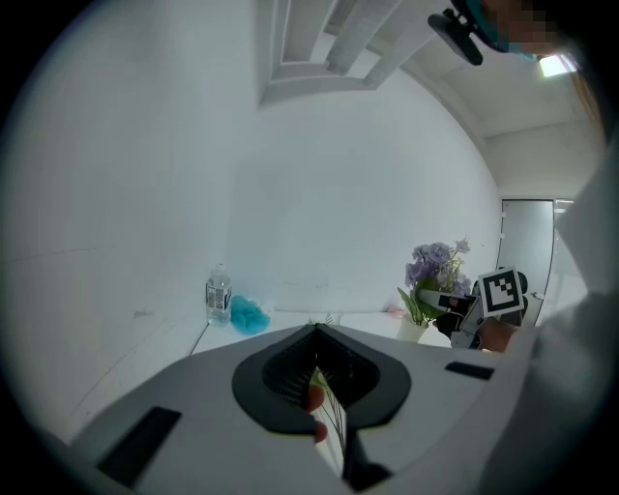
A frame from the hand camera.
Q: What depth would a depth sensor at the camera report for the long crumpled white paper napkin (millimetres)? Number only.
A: long crumpled white paper napkin not found
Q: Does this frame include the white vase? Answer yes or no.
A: yes
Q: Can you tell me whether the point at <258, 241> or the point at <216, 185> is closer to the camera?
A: point at <216, 185>
